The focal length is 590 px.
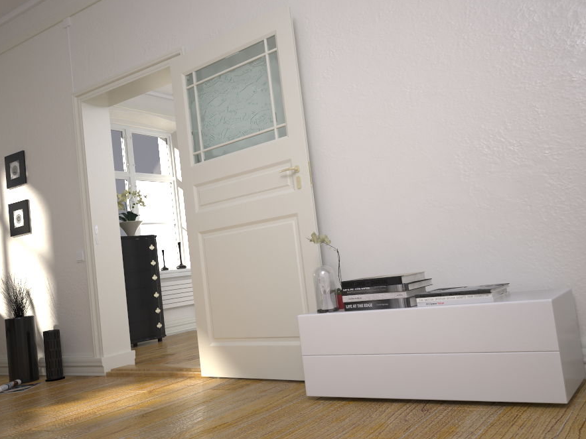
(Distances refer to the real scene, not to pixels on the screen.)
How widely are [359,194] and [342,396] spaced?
1128 mm

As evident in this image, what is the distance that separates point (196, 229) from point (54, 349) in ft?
5.65

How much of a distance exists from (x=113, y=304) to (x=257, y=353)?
1686mm

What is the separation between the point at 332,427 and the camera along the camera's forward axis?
2.40 metres

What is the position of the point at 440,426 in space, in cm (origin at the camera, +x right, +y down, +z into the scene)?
(56, 78, 222)

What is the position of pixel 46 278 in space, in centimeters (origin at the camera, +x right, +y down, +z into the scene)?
(-209, 50, 502)

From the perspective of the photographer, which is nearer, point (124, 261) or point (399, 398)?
point (399, 398)

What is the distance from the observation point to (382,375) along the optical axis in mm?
2669

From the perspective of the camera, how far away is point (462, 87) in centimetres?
299

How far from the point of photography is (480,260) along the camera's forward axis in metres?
2.94

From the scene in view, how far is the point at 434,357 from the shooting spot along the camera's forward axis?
2.53m

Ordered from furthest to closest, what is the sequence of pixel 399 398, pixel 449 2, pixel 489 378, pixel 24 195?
pixel 24 195 > pixel 449 2 > pixel 399 398 > pixel 489 378

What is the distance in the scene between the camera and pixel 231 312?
12.2 feet

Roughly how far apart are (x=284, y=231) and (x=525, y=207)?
4.37 ft

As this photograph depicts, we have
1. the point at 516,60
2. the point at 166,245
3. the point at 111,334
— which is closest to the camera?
the point at 516,60

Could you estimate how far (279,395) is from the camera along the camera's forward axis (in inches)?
122

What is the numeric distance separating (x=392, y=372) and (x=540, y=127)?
1.35m

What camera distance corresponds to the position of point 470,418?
228cm

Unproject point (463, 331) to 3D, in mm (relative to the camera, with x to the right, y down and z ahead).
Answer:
(715, 469, 2458)

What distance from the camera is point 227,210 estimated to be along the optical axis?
3738 mm

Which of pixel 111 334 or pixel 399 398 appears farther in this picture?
pixel 111 334

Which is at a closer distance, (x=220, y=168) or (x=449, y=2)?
(x=449, y=2)

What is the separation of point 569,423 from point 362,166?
1.71 meters
